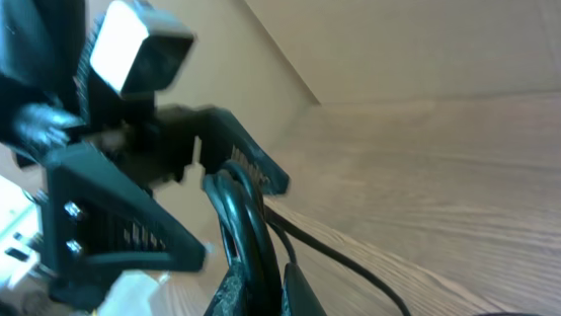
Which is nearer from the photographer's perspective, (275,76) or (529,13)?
(529,13)

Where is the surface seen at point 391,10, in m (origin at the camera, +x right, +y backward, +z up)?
(0.217, -0.645, 0.289)

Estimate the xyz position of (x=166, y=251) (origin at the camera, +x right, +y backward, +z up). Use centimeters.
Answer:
(-5.1, -14.7, -4.2)

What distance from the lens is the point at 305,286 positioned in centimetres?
7.7

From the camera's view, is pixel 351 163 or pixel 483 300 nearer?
pixel 483 300

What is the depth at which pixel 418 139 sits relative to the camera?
68.7cm

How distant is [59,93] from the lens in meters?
0.214

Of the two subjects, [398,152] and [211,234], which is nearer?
[398,152]

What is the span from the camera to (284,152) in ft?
3.413

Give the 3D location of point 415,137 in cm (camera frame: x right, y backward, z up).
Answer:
(28.6, -69.9, 4.4)

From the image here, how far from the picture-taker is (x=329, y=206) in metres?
0.720

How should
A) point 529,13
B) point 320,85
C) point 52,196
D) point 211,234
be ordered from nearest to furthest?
point 52,196 < point 529,13 < point 211,234 < point 320,85

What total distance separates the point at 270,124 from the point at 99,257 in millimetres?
964

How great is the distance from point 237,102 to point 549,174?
0.797 meters

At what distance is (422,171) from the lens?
24.31 inches

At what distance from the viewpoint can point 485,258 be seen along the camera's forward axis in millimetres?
438

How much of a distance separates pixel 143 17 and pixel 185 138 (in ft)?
0.292

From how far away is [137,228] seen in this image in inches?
5.83

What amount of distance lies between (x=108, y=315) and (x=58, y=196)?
125.64 inches

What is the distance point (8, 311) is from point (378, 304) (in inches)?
142.68

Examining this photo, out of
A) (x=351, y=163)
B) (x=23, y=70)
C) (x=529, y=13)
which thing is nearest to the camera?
(x=23, y=70)

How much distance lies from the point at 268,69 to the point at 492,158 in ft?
2.392

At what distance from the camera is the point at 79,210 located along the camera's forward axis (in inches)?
5.72
